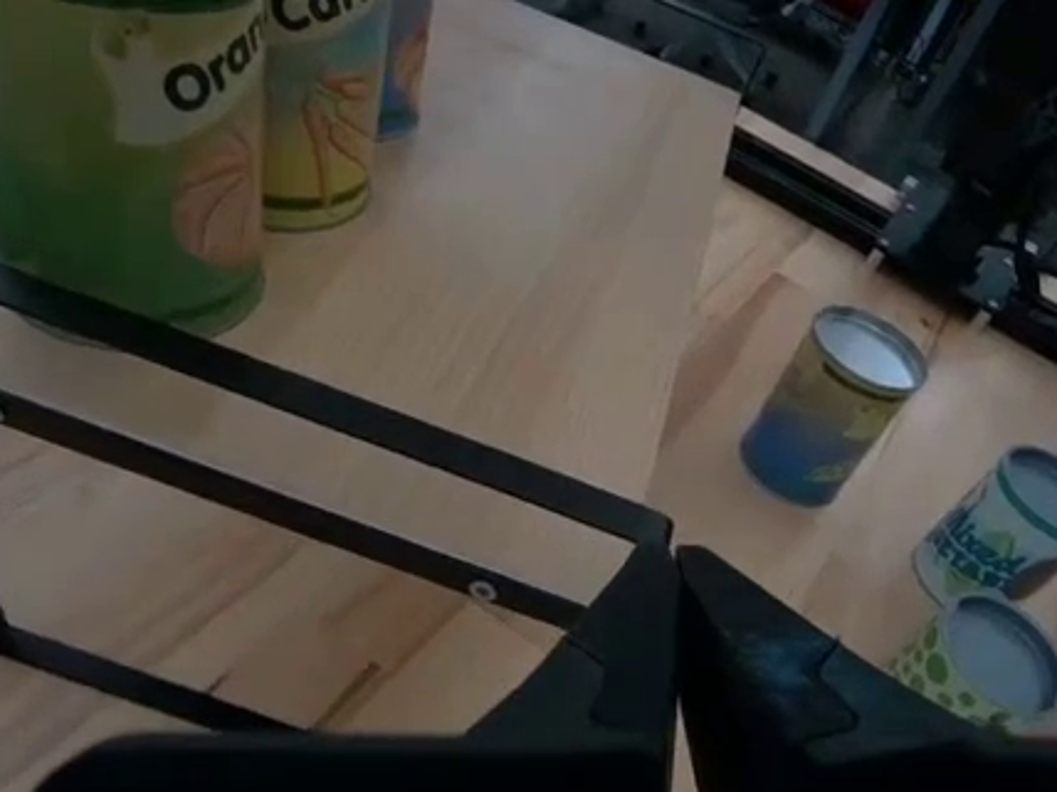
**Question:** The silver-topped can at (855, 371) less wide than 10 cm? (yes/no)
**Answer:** Yes

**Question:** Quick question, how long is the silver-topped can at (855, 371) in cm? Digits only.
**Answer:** 11.5

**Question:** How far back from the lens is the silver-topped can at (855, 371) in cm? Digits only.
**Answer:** 41.1

